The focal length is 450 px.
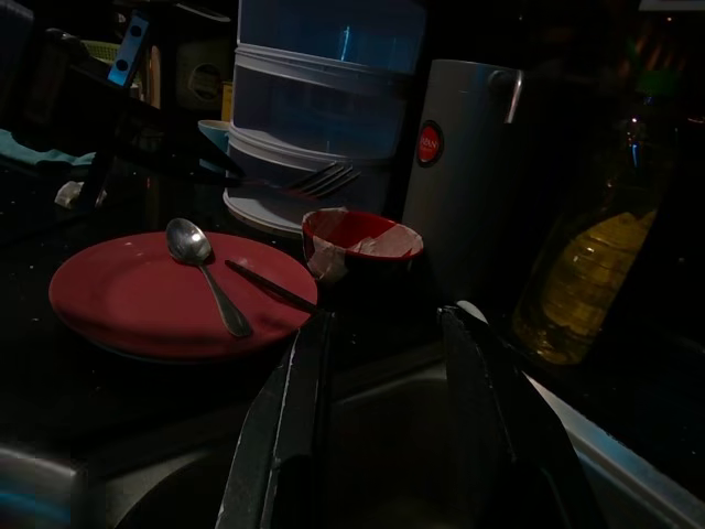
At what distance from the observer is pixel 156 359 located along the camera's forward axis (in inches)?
12.71

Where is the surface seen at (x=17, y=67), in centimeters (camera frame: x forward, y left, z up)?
(21.3, 16.2, 9.0)

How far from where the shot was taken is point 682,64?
36.0 cm

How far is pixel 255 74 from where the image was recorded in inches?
22.94

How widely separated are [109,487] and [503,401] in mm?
285

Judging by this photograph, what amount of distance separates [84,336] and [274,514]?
346 mm

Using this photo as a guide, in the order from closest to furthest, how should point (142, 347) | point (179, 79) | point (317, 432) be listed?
point (317, 432), point (142, 347), point (179, 79)

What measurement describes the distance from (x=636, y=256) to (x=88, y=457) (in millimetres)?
454

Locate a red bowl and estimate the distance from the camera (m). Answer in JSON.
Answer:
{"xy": [359, 243], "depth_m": 0.541}

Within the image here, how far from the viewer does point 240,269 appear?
0.467 meters

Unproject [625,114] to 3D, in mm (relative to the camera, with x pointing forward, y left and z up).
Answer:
(374, -231, 120)

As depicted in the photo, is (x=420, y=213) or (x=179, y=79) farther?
(x=179, y=79)

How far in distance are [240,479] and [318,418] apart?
0.015 m

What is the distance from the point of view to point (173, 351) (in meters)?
0.330

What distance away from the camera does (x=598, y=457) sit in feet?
1.211

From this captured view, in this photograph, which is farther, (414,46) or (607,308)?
(414,46)

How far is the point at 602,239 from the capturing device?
0.413 m

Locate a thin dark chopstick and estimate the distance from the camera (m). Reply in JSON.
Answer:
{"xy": [270, 283], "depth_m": 0.443}

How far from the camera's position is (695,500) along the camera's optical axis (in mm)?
330

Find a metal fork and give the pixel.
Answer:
(325, 176)
